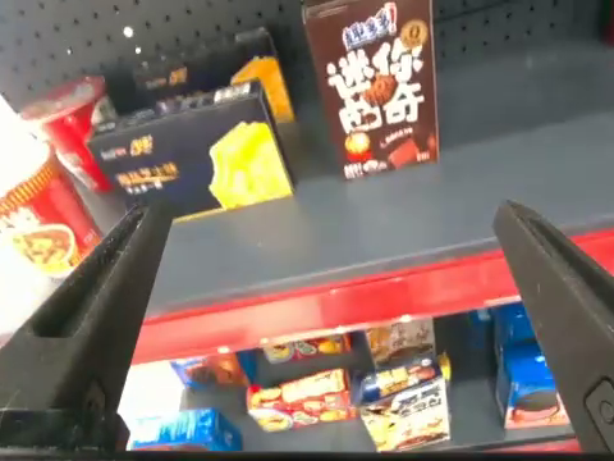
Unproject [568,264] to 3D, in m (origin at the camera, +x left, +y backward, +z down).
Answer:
(-0.060, -0.096, 0.008)

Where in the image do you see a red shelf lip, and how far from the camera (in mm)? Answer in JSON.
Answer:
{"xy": [403, 301], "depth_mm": 313}

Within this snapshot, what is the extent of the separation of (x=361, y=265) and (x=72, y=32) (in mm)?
409

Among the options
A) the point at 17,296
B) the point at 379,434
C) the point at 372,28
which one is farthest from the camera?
the point at 379,434

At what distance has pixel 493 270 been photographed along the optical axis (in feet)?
0.988

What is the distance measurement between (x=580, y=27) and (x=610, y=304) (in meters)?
0.528

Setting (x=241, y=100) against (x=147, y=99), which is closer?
(x=241, y=100)

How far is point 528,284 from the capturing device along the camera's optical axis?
0.105m

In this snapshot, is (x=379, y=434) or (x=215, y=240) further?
(x=379, y=434)

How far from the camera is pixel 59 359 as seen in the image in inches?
2.79

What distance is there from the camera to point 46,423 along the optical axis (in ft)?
0.202

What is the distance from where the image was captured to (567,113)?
38.6cm

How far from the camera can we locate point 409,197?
35.6cm

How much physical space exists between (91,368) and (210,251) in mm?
295

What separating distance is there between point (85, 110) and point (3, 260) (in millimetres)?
193

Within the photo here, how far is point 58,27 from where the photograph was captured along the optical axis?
44.8cm

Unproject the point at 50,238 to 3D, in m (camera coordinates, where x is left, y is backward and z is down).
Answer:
(0.232, -0.371, 0.008)

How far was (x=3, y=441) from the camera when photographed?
5.8cm

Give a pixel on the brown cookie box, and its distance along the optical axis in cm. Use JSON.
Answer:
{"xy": [374, 87], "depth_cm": 33.0}
